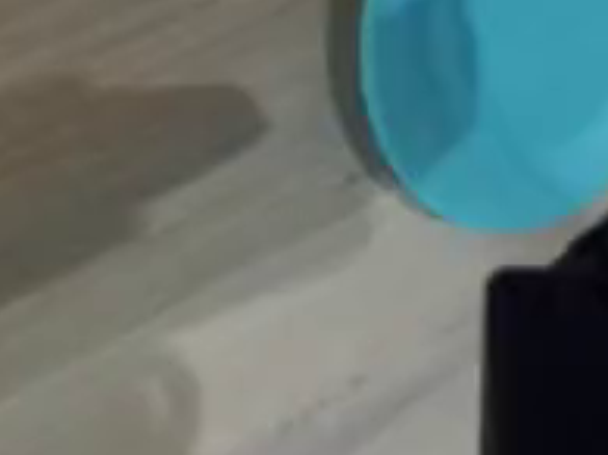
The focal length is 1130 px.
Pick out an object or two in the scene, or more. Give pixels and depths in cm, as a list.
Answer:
- teal plate [534, 1]: 27.6 cm

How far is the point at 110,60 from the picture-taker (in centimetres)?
22.9

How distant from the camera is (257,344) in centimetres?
27.4

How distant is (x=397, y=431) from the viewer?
12.20 inches

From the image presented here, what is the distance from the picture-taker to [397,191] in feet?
0.918

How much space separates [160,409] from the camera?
0.267m

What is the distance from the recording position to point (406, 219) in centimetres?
28.5

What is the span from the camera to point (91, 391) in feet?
0.837

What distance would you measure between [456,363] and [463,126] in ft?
0.235

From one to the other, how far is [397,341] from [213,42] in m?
0.100

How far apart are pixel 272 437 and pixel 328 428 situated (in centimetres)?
1.6

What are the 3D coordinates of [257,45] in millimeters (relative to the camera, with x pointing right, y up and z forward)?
(-10, 39, 244)

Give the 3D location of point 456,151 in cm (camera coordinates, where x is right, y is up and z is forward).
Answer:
(3.8, 1.9, 27.9)

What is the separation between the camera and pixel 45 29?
0.722ft

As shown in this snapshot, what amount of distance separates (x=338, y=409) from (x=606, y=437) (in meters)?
0.163
